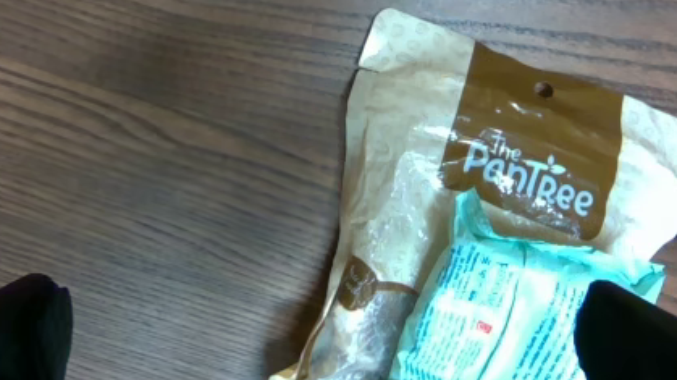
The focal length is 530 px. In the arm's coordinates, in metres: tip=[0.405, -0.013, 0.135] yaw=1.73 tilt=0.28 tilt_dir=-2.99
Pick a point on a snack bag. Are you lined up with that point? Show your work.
Snack bag: pixel (576, 160)
Going straight down, the gripper lands at: (311, 142)
Gap right in the image ≈ 0.106 m
Gap up in the image ≈ -0.001 m
Image right, in the arm's axes = (cos(yaw), sin(yaw)) = (cos(1.73), sin(1.73)) = (-0.159, 0.987)
Image up, in the arm's axes = (-sin(yaw), cos(yaw)) = (-0.987, -0.159)
Move = gap right · image right + gap up · image up = 0.106 · (-0.159, 0.987) + (-0.001) · (-0.987, -0.159) = (-0.016, 0.105) m
Target = tip + move = (0.405, -0.013) + (-0.016, 0.105) = (0.389, 0.092) m
Distance to move = √((-0.016)² + 0.105²) = 0.106 m
Lined up (within 0.02 m)? 0.106 ≥ 0.02, so no
